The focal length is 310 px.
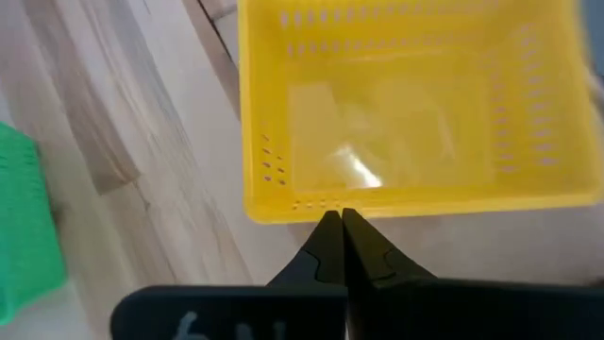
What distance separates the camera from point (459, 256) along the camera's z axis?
8.49 inches

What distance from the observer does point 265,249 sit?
0.236m

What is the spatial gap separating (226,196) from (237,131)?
0.174ft

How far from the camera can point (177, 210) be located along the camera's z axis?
0.244 metres

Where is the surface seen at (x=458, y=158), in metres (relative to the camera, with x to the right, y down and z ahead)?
(0.110, -0.009, 0.221)

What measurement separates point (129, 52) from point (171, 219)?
0.150 meters

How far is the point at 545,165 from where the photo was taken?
0.169 metres

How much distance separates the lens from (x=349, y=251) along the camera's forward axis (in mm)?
82

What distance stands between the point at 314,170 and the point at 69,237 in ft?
0.688

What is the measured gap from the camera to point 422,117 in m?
0.227

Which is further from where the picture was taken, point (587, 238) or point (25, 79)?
point (25, 79)

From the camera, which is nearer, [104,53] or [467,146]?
[467,146]

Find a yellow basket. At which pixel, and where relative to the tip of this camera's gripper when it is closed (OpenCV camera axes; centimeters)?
(396, 112), offset (5.7, -6.2, 12.0)

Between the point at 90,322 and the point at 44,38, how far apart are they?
0.248 meters

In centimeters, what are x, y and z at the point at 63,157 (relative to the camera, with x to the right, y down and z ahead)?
(-20.6, -1.1, 25.5)

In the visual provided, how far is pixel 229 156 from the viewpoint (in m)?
0.245

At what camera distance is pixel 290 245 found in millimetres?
235
